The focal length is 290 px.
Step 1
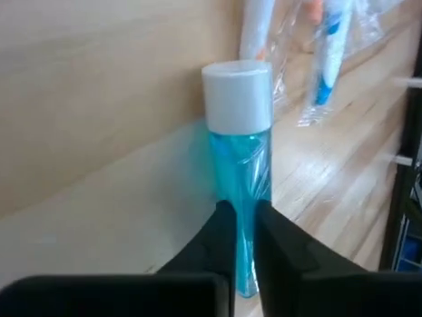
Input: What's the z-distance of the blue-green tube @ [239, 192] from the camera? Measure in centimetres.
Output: Approximately 10.7 centimetres
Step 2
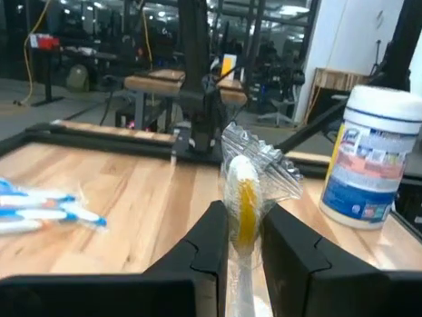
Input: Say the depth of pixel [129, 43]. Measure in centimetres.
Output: Approximately 448.4 centimetres
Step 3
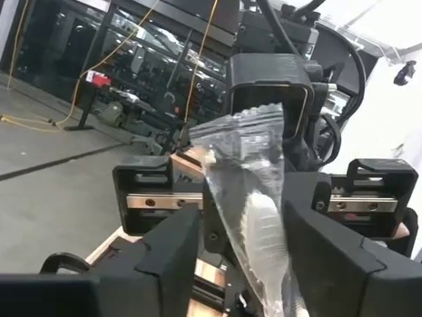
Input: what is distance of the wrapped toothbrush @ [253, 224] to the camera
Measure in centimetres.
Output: Approximately 10.3 centimetres
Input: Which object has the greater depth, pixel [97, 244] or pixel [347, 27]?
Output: Pixel [347, 27]
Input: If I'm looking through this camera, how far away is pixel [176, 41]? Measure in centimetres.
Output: Approximately 470.7 centimetres
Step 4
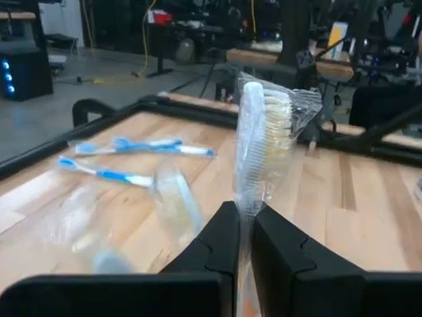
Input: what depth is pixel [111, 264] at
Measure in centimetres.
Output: Approximately 30.3 centimetres
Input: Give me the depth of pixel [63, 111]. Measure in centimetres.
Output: Approximately 304.9 centimetres
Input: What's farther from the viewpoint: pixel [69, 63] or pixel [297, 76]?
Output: Pixel [69, 63]
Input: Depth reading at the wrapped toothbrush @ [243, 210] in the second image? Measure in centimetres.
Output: Approximately 9.7 centimetres
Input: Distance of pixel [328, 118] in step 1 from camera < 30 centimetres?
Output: Yes
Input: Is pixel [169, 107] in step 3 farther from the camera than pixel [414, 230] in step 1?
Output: Yes
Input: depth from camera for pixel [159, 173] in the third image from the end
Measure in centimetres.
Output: Approximately 57.2 centimetres
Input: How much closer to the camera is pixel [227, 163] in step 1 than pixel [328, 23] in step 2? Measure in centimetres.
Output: 444.6 centimetres
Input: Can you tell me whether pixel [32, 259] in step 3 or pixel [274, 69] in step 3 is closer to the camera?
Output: Pixel [274, 69] in step 3
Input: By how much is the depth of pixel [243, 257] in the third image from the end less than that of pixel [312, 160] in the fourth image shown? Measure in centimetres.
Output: 45.9 centimetres
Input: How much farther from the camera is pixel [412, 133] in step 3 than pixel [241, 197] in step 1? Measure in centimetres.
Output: 433.1 centimetres
